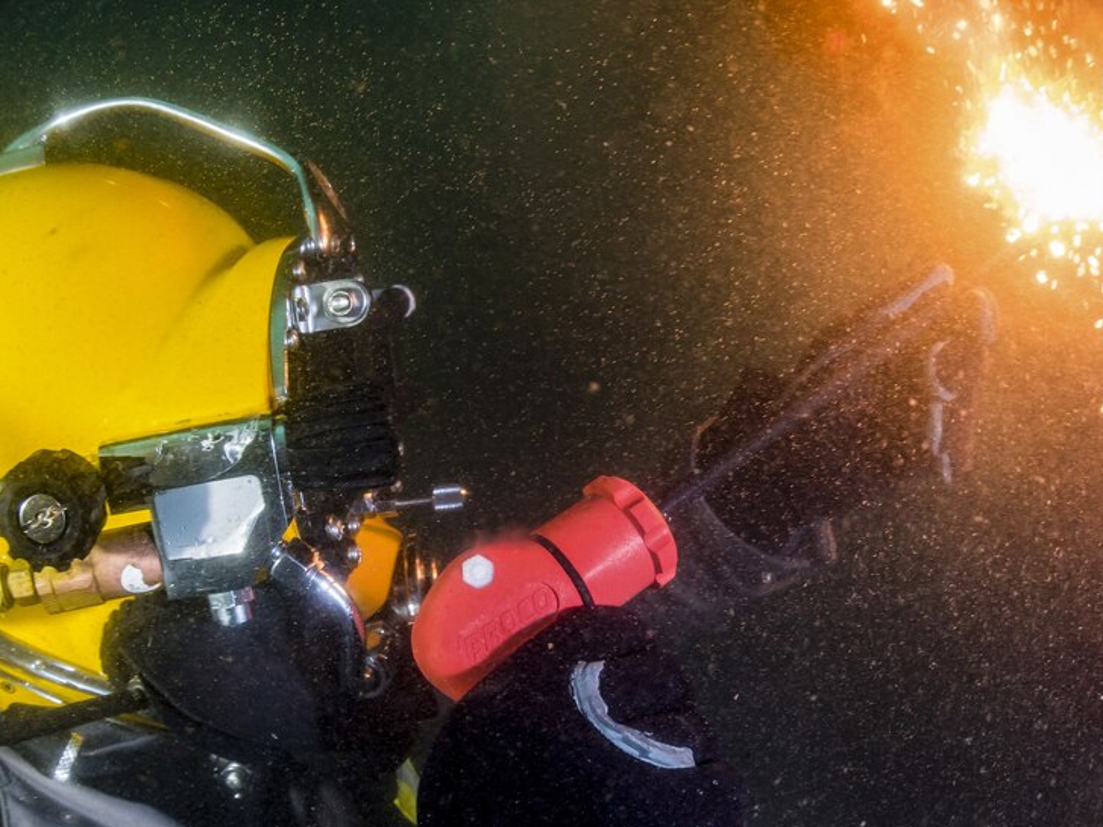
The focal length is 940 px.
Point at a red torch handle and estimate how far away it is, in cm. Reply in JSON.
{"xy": [539, 581], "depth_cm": 55.9}
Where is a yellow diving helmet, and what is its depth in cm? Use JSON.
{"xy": [94, 411], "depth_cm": 52.4}
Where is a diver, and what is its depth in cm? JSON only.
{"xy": [298, 823], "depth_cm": 60.2}
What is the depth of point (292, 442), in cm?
45.6
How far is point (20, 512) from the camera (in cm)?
43.1
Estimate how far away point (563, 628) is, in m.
0.552
